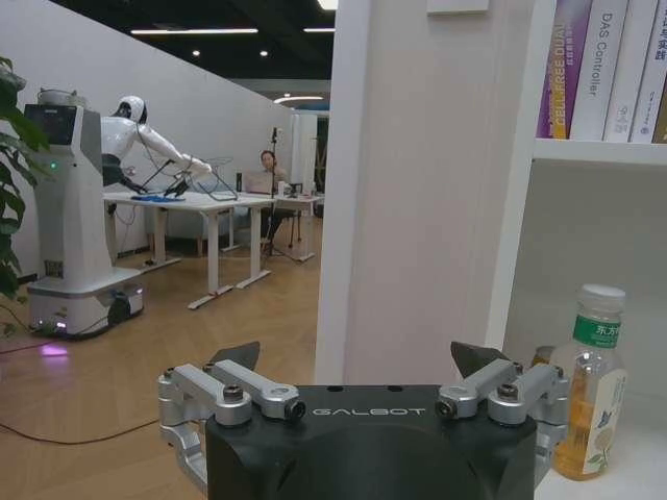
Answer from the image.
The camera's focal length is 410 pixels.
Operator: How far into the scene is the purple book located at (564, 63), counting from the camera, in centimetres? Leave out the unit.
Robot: 40.7
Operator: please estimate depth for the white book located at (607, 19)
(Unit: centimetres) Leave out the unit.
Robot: 39.2
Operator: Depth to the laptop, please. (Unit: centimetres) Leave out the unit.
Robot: 443.7
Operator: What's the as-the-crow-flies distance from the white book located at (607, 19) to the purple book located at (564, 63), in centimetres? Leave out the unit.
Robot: 5.0
